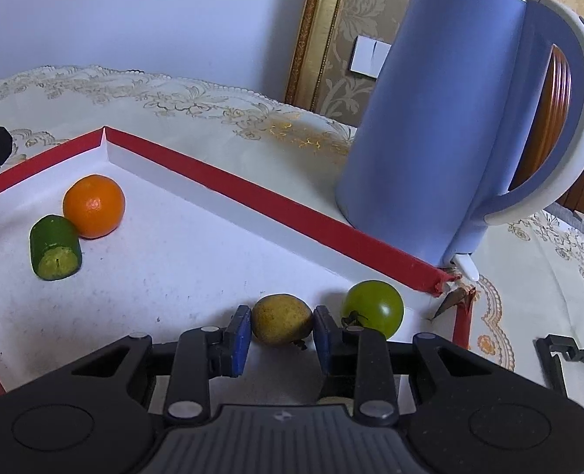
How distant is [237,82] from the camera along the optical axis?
0.808 m

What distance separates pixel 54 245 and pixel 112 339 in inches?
2.42

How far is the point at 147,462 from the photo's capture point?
0.133 feet

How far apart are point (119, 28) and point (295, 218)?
3.009 feet

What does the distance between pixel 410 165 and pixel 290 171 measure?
137 millimetres

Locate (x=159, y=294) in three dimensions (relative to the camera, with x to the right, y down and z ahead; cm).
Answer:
(-7.6, 3.3, 17.4)

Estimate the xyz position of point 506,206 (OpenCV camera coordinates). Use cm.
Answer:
(14.5, -2.1, 18.6)

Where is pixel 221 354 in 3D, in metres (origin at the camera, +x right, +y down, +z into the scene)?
(-0.021, 0.035, 0.091)

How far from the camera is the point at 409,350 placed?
0.088 meters

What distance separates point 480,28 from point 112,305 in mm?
283

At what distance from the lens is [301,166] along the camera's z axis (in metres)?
0.337

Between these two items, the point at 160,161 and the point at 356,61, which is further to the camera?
the point at 356,61

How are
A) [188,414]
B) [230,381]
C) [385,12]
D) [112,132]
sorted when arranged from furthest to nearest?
1. [385,12]
2. [112,132]
3. [230,381]
4. [188,414]

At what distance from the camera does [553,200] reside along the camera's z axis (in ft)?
0.527

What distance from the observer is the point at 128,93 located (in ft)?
1.387

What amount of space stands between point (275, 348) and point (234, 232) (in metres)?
0.092

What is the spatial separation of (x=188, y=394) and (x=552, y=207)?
95.2cm

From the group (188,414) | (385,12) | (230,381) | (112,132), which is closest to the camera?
(188,414)

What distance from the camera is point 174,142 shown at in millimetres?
325

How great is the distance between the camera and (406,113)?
20.9 centimetres

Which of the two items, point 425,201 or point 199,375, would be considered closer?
point 199,375

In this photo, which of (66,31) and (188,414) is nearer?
(188,414)

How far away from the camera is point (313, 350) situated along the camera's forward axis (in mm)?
167
